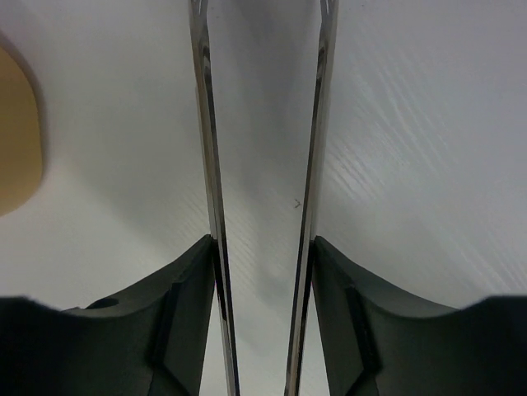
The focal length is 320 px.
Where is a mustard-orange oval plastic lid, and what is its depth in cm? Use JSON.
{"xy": [20, 150], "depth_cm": 16.6}
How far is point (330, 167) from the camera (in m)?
0.178
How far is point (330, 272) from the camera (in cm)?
10.6
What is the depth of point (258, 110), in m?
0.170
